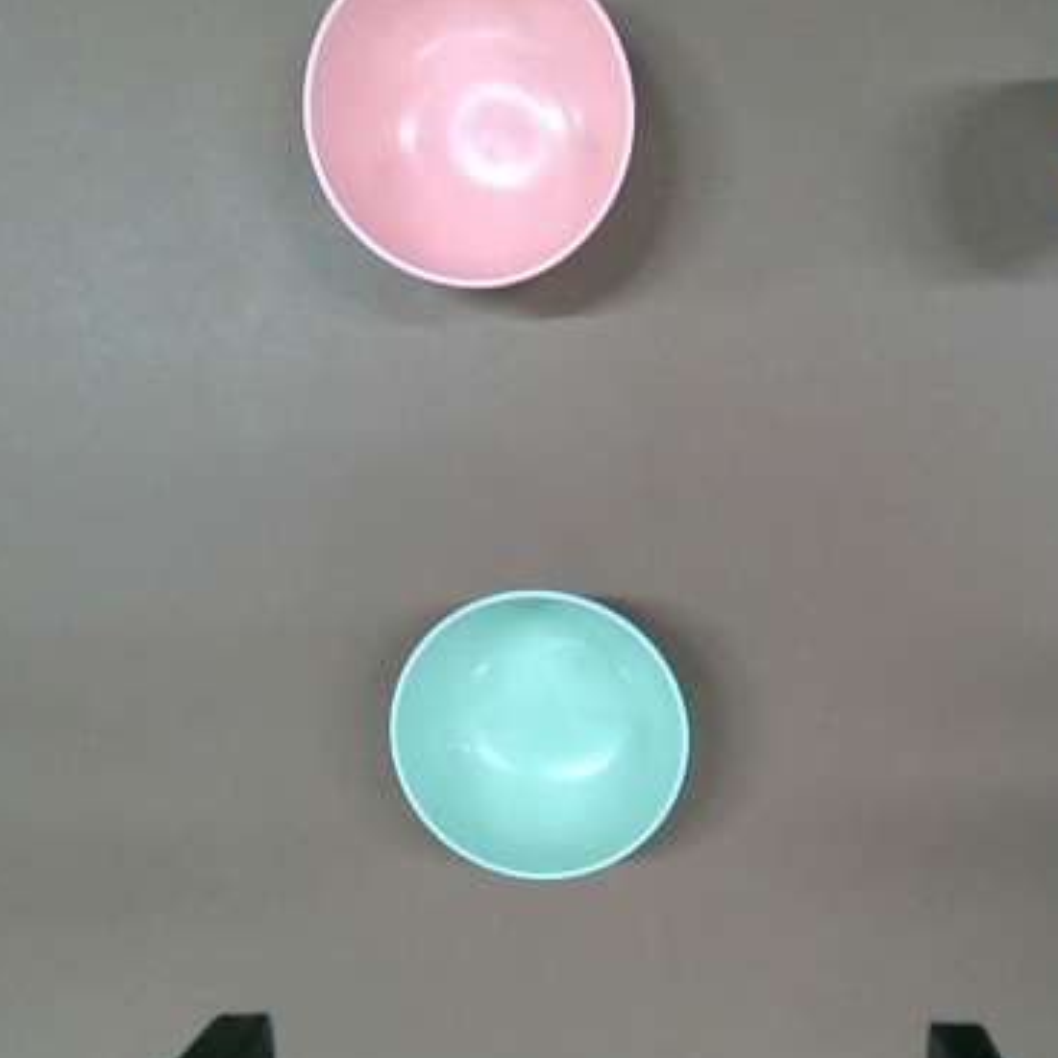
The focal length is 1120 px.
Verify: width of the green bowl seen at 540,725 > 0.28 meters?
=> Nope
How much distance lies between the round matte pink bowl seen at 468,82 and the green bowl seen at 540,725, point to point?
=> 0.293 meters or so.
